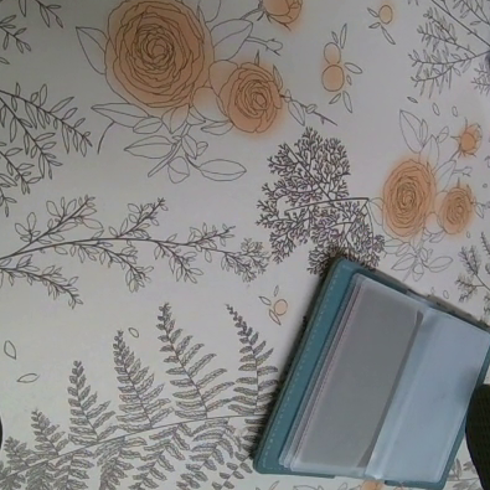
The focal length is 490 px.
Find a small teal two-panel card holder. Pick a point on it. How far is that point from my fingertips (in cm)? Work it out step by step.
Where the fingertips would meet: at (231, 409), depth ≈ 9.4 cm
Small teal two-panel card holder: at (387, 365), depth ≈ 24.4 cm
Forward = object depth - fingertip depth = 24.4 - 9.4 = 15.0 cm
Right of the fingertips ≈ 8.2 cm
Down from the fingertips ≈ 3.3 cm
Total distance = sqrt(forward^2 + right^2 + down^2) = sqrt(15.0^2 + 8.2^2 + 3.3^2) = 17.4 cm
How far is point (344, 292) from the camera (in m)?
0.222
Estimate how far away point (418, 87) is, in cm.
23.6
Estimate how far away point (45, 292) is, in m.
0.162
